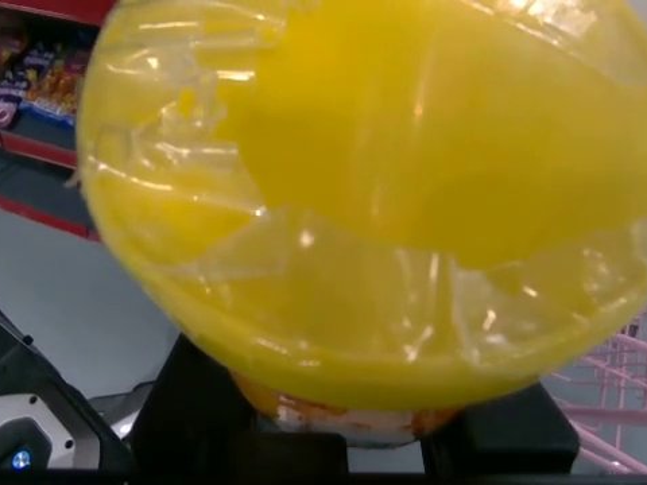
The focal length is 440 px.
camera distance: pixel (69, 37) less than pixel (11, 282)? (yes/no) yes
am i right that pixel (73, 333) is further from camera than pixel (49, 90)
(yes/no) yes
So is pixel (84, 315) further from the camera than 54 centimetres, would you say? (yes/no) yes
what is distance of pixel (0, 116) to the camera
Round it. Roughly 92 centimetres from the viewpoint.
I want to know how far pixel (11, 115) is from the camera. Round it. 92 centimetres from the camera.
